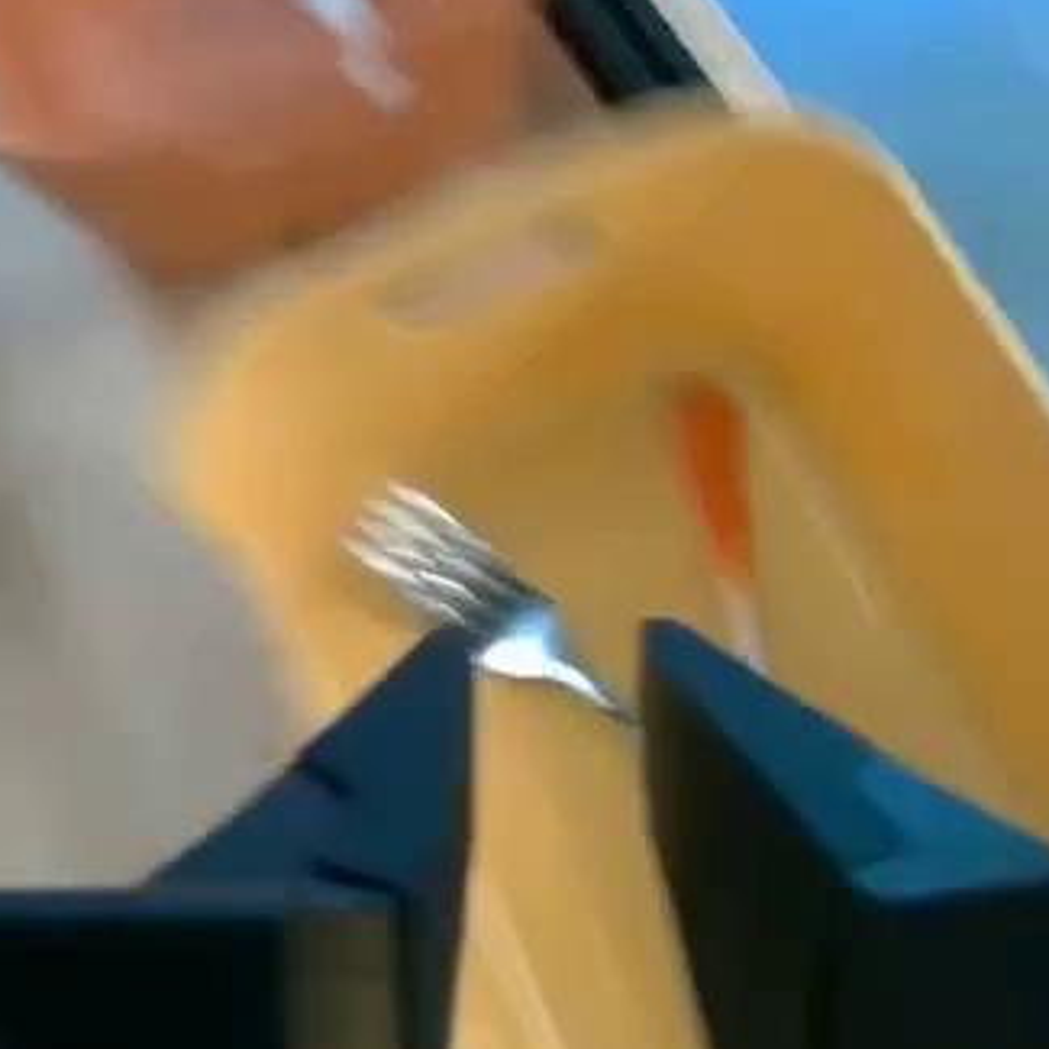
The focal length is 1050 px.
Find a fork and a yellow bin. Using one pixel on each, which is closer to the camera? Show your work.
Fork: pixel (450, 579), depth ≈ 24.3 cm
Yellow bin: pixel (714, 246), depth ≈ 20.6 cm
Compare the depths: 20.6 < 24.3
Answer: yellow bin
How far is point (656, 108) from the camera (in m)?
0.28
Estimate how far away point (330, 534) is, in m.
0.24
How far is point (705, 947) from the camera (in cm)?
8.3
